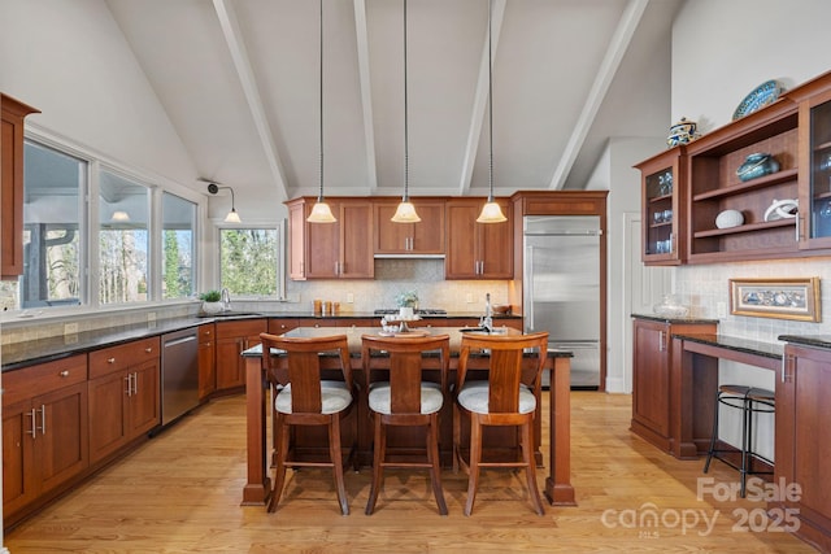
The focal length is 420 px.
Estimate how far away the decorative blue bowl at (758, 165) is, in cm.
282.6
